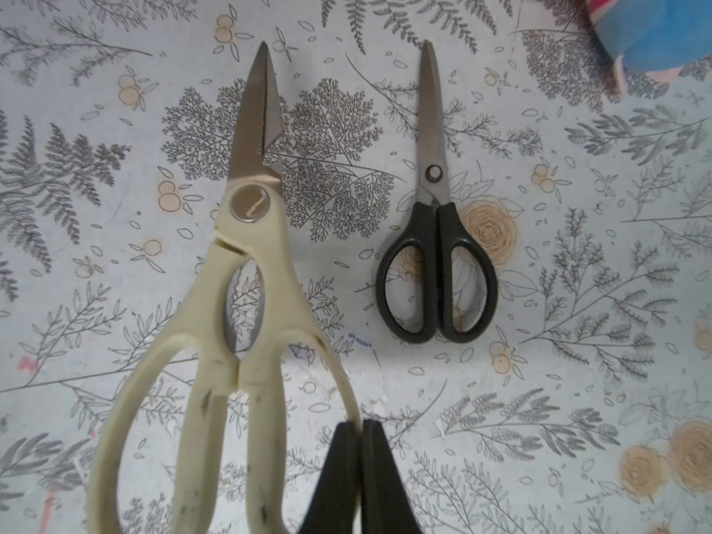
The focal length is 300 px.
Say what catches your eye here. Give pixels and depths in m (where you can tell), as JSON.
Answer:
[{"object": "black scissors", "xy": [436, 216], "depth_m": 0.171}, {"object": "cream scissors", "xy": [265, 231]}]

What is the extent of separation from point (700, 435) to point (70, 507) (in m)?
0.350

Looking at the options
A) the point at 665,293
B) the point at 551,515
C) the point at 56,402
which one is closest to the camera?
the point at 56,402

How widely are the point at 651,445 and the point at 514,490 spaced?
9.1 centimetres

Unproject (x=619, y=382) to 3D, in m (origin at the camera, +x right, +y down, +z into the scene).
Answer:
(0.160, 0.065, 0.180)

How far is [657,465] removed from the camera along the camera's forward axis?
0.177 m

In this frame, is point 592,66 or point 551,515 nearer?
point 551,515

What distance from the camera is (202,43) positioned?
17.3 centimetres

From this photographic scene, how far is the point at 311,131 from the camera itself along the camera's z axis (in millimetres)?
174

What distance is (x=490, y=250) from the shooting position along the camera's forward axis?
17.9 cm

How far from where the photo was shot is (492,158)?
0.606 feet

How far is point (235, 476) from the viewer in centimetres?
15.2

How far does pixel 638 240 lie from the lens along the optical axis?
7.50 inches

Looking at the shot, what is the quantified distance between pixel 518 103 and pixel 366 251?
0.135 meters

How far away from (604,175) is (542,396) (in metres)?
0.138

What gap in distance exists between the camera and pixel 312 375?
0.161m

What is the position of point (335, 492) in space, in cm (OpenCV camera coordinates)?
(-0.4, 4.6, 6.5)

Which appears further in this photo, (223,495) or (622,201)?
(622,201)
